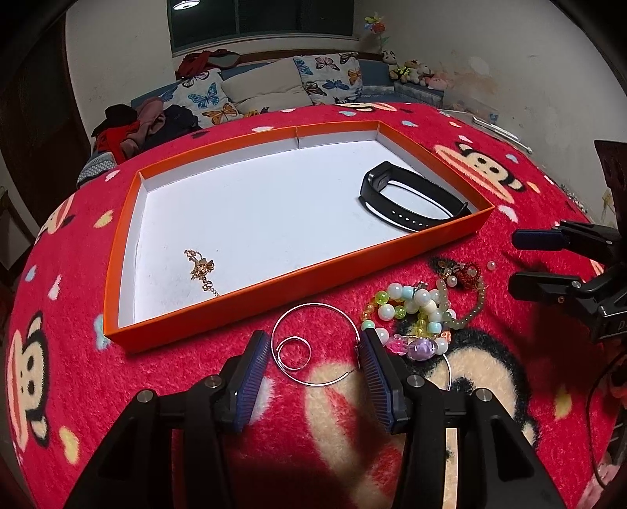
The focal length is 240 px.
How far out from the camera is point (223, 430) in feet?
0.207

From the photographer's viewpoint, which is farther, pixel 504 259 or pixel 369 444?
pixel 504 259

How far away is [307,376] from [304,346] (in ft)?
0.055

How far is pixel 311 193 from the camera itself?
202 mm

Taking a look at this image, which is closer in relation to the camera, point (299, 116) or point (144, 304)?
point (144, 304)

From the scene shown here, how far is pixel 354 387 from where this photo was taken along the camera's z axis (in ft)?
0.367

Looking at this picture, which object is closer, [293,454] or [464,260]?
[293,454]

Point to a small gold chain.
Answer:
[202, 270]

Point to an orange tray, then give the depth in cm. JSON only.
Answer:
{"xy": [298, 282], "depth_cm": 12.2}

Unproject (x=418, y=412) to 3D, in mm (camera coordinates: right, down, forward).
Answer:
(33, 44, 61)

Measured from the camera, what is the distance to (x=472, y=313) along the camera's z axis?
5.23 inches

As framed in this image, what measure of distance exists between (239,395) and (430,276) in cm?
14.2

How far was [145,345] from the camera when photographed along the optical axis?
0.110 meters

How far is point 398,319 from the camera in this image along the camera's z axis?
13.5 cm

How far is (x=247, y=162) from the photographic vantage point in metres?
0.235

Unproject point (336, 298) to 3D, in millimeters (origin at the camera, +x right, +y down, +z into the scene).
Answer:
(13, 16, 143)

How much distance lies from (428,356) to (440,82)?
2.313 meters

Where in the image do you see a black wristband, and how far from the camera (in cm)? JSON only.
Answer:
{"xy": [411, 201], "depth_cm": 20.2}

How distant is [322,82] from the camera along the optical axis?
4.543ft

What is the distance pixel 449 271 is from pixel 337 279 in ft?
0.283
